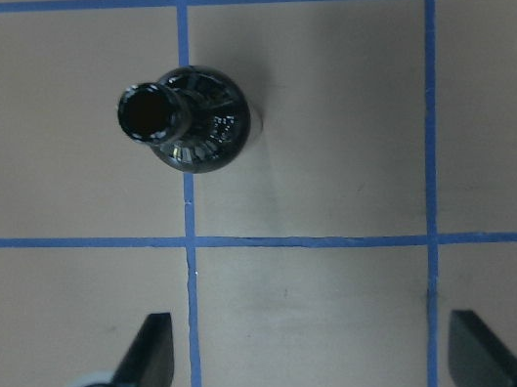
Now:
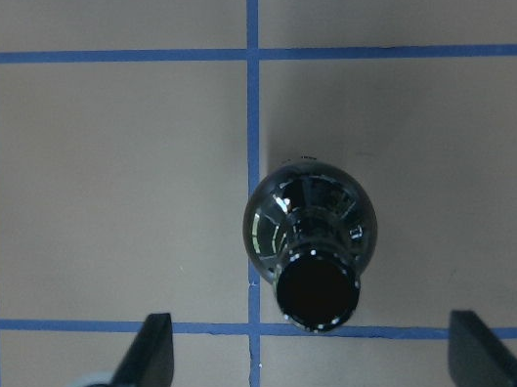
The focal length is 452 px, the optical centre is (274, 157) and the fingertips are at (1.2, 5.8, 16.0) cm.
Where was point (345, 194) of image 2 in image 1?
[225, 93]
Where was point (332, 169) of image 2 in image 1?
[223, 76]
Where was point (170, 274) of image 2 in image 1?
[117, 195]
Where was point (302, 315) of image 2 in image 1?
[140, 128]
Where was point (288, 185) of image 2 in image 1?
[178, 79]
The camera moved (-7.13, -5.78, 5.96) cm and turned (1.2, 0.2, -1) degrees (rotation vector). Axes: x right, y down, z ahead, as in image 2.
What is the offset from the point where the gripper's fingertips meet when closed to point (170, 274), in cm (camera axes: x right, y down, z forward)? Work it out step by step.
Same point in image 1: (117, 195)
Lens distortion: small
With the camera's turn undone = (117, 195) rotated by (-1.2, -0.2, 1) degrees = (114, 202)
Parallax in y = 202 - 274 = -72 px
Pixels from centre = 202 - 157 = 45 px
Depth = (focal length · move down - pixels from centre · move ahead) / parallax = (452 · (-5.78) - 45 · 5.96) / (-72) = (-2612.56 - 268.2) / (-72) = -2880.76 / (-72) = 40.0 cm
Right of the camera = (x - centre x) · depth / focal length = (170 - 274) · 40.0 / 452 = -9.2 cm
Down from the camera = (y - centre y) · depth / focal length = (274 - 157) · 40.0 / 452 = 10.4 cm
Offset = (right, down, depth) - fingertips = (-9.2, 10.4, 40.0) - (1.2, 5.8, 16.0) = (-10.4, 4.6, 24.0) cm
Between the fingers? no
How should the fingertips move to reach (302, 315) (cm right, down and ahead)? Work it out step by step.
Same point in image 1: (140, 128)
Lens distortion: small
With the camera's turn undone = (140, 128) rotated by (-1.2, -0.2, 1) degrees = (139, 135)
Parallax in y = 135 - 315 = -180 px
Pixels from centre = 135 - 157 = -22 px
Depth = (focal length · move down - pixels from centre · move ahead) / parallax = (452 · (-5.78) - (-22) · 5.96) / (-180) = (-2612.56 - (-131.12)) / (-180) = -2481.44 / (-180) = 13.8 cm
Right of the camera = (x - centre x) · depth / focal length = (302 - 274) · 13.8 / 452 = 0.9 cm
Down from the camera = (y - centre y) · depth / focal length = (315 - 157) · 13.8 / 452 = 4.8 cm
Offset = (right, down, depth) - fingertips = (0.9, 4.8, 13.8) - (1.2, 5.8, 16.0) = (-0.3, -1.0, -2.2) cm
Between the fingers? maybe
